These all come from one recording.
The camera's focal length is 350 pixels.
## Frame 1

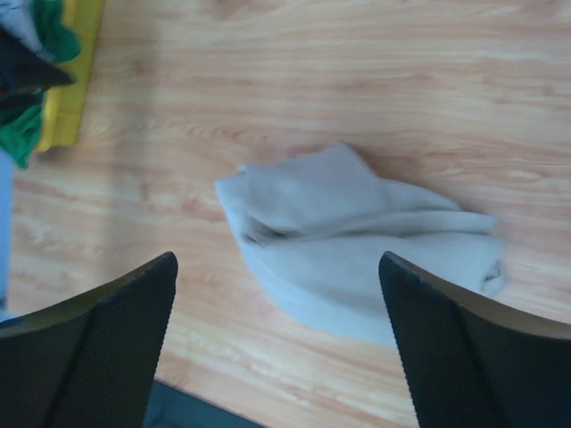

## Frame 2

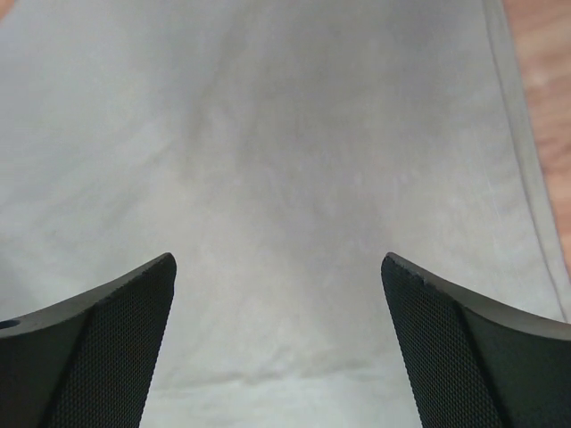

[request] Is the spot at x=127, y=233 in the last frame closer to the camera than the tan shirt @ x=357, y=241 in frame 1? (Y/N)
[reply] Y.
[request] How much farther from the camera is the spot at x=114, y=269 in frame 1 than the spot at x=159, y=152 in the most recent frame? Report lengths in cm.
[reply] 32.6 cm.
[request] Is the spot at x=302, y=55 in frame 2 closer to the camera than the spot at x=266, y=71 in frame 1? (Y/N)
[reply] Y.
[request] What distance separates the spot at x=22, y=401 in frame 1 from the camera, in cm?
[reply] 6.3 cm.
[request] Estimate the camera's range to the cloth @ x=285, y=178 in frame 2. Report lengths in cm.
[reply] 20.3 cm.
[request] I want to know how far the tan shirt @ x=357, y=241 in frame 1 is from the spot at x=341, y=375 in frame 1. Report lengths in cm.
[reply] 17.0 cm.
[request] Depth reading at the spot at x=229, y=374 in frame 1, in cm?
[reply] 47.1 cm.
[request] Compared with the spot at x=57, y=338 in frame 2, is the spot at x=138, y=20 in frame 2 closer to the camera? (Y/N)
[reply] N.
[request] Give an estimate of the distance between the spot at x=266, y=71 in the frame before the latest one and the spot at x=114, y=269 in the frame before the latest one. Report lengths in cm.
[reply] 38.0 cm.
